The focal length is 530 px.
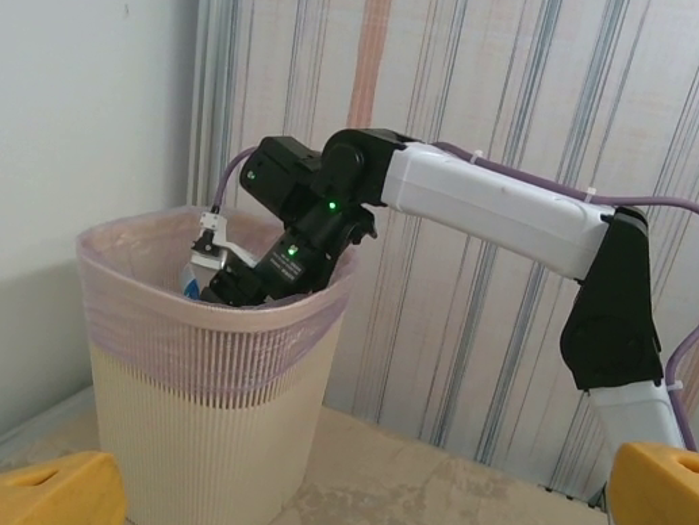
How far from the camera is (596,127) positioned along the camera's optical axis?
0.663 meters

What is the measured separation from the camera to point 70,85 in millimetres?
694

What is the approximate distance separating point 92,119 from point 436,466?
68.4 cm

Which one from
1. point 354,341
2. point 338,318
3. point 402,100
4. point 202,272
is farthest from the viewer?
point 354,341

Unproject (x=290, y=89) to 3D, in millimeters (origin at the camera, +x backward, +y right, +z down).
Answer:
(-803, -89, -260)

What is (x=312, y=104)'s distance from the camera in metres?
0.795

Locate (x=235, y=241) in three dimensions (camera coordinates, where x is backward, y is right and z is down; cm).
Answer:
(-68.1, -14.5, -2.7)

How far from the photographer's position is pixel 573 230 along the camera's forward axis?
0.391 meters

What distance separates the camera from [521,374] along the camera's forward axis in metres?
0.769

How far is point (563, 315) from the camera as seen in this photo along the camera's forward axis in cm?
72.8

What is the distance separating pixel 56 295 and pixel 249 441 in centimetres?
43.5

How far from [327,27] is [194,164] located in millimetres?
307

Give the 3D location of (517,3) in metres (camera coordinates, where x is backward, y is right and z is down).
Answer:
(-0.664, 0.211, -0.325)

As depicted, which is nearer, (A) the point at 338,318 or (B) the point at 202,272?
(B) the point at 202,272

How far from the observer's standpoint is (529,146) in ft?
2.288

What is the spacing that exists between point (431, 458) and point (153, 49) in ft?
2.411

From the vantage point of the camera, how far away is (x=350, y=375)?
0.884 meters

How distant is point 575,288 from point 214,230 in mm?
484

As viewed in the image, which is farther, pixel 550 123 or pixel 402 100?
pixel 402 100

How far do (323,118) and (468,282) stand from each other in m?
0.324

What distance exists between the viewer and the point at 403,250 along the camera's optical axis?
796 mm

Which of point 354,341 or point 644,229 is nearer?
point 644,229

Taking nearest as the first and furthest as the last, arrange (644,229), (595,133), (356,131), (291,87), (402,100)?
(644,229) → (356,131) → (595,133) → (402,100) → (291,87)
